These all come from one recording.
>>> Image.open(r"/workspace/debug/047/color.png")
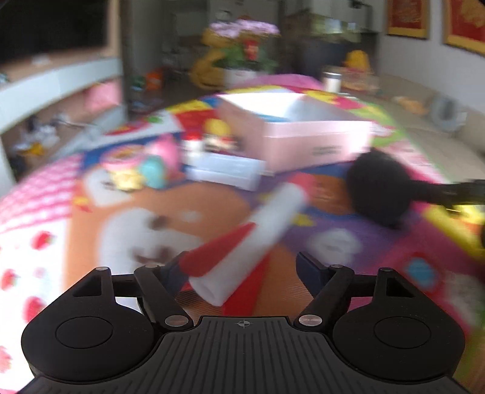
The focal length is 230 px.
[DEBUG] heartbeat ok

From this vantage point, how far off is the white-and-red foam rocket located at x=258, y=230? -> approx. 6.3 in
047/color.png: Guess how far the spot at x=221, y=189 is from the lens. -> approx. 10.1 in
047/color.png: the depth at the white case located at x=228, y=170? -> approx. 10.2 in
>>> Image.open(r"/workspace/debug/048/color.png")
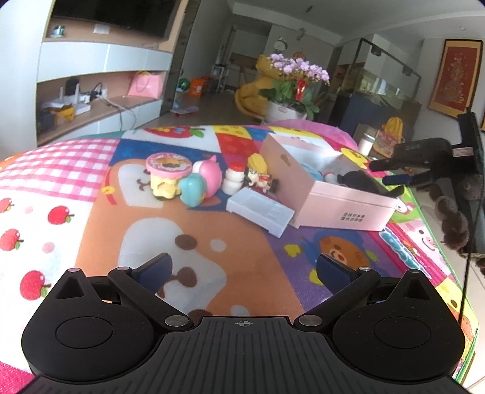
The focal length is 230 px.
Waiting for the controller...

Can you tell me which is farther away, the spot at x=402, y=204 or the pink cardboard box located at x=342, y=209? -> the spot at x=402, y=204
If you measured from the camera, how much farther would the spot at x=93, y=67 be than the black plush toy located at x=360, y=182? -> approx. 23.4 in
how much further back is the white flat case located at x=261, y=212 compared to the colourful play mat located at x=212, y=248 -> approx. 1.8 in
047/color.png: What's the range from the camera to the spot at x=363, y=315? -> approx. 2.3 in
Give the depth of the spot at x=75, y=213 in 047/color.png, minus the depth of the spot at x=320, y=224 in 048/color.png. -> -3.7 in
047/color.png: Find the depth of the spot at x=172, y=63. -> approx. 182.6 in
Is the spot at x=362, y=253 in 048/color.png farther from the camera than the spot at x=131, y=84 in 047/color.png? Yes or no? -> no
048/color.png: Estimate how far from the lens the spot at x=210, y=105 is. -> approx. 133.1 in
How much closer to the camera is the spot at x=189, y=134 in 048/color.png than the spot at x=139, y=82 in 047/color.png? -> 76.4 in
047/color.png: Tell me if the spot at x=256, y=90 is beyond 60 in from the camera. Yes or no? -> no
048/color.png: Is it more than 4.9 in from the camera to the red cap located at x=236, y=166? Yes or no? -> yes
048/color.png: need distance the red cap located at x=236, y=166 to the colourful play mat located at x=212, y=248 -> approx. 4.9 in
